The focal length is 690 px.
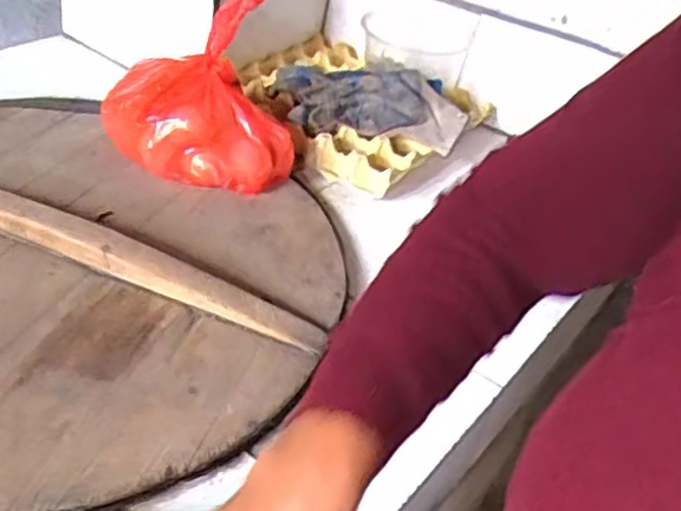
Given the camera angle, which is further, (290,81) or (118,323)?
(290,81)

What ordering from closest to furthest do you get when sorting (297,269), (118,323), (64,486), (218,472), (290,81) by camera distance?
1. (64,486)
2. (218,472)
3. (118,323)
4. (297,269)
5. (290,81)

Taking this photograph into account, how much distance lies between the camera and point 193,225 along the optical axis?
0.681m

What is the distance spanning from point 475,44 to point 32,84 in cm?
61.0

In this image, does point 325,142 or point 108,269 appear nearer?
point 108,269

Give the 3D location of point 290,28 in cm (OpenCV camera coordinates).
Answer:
(-7.9, -33.9, 106.1)

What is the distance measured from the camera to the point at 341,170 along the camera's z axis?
2.699 feet

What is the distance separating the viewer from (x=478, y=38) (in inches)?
37.48

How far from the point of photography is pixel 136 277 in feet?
1.928

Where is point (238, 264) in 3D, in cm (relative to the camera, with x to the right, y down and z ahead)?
(-9.7, 0.9, 64.5)

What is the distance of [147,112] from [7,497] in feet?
1.372

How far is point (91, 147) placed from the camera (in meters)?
0.790

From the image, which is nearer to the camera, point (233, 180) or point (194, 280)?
point (194, 280)

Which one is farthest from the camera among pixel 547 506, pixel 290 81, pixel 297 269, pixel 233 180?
pixel 290 81

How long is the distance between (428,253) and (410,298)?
0.099ft

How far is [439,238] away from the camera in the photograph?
14.69 inches

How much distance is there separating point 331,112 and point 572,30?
31.9 centimetres

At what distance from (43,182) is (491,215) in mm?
530

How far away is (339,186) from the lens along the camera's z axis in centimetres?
81.4

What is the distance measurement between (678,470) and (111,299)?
0.482m

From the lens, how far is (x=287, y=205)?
74.7cm

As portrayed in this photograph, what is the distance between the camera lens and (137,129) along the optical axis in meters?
0.720

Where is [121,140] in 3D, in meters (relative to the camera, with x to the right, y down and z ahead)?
(-0.249, -0.130, 0.769)
